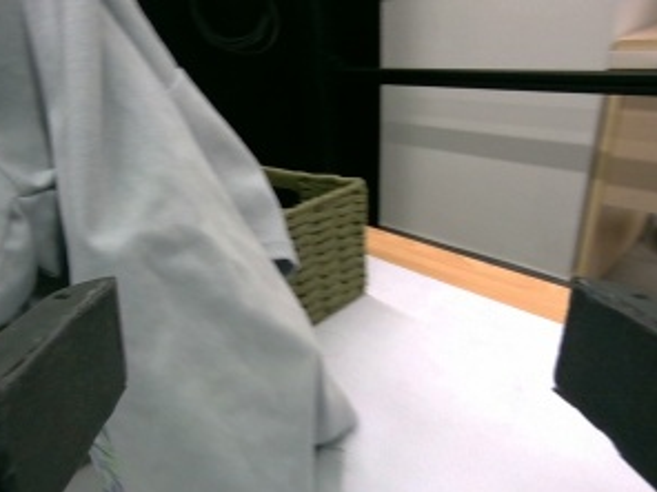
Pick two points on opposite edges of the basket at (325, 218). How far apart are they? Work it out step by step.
Physical span ≈ 13.0 cm
Opposite edges: (315, 176), (343, 306)
Apparent span = √((343 - 315)² + (306 - 176)²) = 133 px
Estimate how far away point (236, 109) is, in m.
1.511
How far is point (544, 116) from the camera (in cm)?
136.8
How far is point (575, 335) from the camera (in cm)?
8.9
